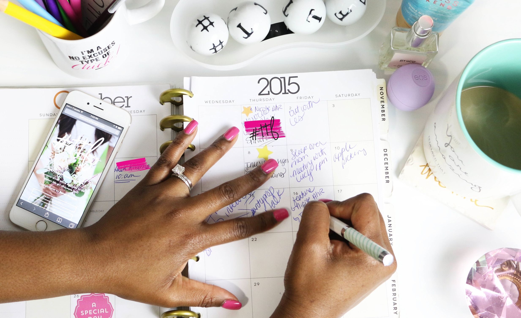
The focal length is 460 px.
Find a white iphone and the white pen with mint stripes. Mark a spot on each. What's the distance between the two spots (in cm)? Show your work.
White iphone: at (71, 164), depth ≈ 44.3 cm
White pen with mint stripes: at (361, 241), depth ≈ 34.1 cm
Difference in the image plane ≈ 26.1 cm
Depth difference = 44.3 - 34.1 = 10.2 cm
Straight-line distance = sqrt(difference in the image plane^2 + depth difference^2) = sqrt(26.1^2 + 10.2^2) = 28.0 cm
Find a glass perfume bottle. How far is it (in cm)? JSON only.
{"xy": [409, 45], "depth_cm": 43.4}
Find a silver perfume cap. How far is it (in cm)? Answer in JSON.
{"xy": [420, 31], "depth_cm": 41.1}
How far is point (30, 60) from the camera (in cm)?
46.0
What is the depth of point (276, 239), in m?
0.437
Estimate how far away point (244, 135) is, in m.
0.451
